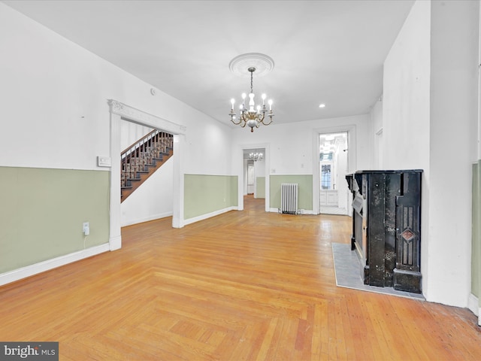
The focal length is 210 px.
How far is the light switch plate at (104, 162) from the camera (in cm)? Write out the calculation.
Edges: (96, 162), (111, 162)
Physical size ≈ 22.0 cm
Size in the image = 111 - 96 = 15 px
Distance = focal length · physical size / size in the image = 210 · 22.0 / 15 = 308.0 cm
